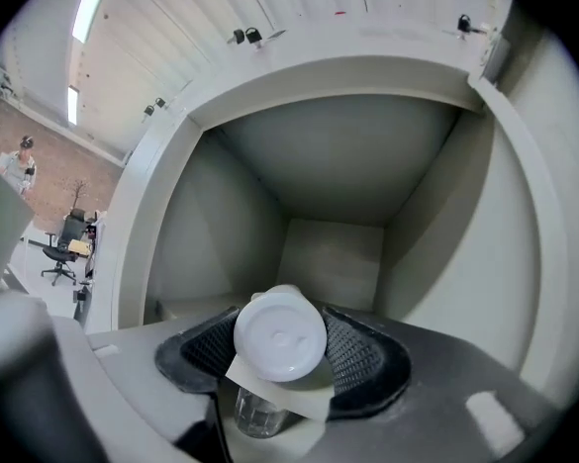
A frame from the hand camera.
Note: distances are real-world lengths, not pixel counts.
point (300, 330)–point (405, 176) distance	0.23 m
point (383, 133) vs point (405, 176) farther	Point (405, 176)
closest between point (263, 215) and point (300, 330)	Point (300, 330)
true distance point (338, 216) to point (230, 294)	0.32 m
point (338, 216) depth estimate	0.38 m
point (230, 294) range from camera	0.26 m
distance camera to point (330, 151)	0.18 m
